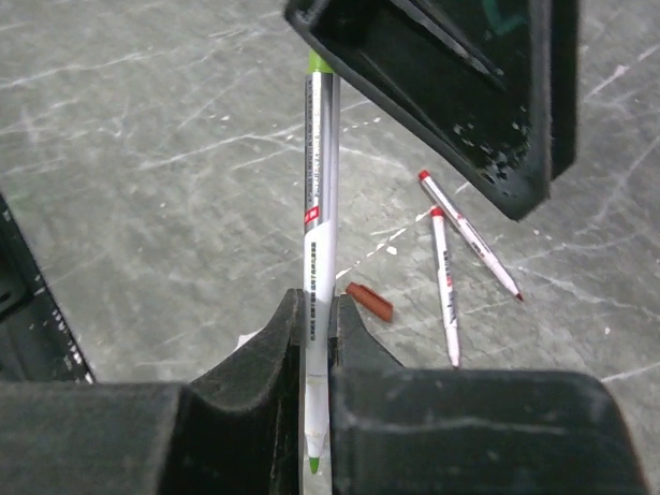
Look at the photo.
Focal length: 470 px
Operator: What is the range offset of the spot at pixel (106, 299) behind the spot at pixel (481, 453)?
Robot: I'd say 36.5 centimeters.
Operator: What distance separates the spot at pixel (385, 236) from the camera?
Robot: I'd estimate 39.3 centimeters.
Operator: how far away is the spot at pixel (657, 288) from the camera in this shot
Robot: 35.9 centimeters.
